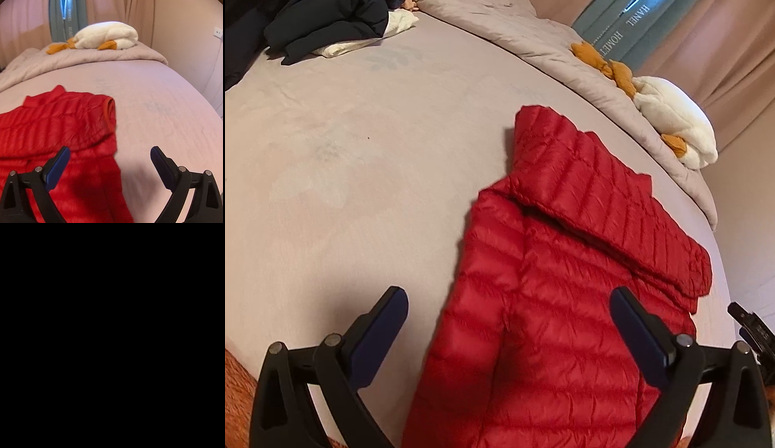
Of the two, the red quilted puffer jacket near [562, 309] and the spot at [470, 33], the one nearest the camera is the red quilted puffer jacket near [562, 309].
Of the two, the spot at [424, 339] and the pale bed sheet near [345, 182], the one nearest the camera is the spot at [424, 339].
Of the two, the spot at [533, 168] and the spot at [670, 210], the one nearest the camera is the spot at [533, 168].
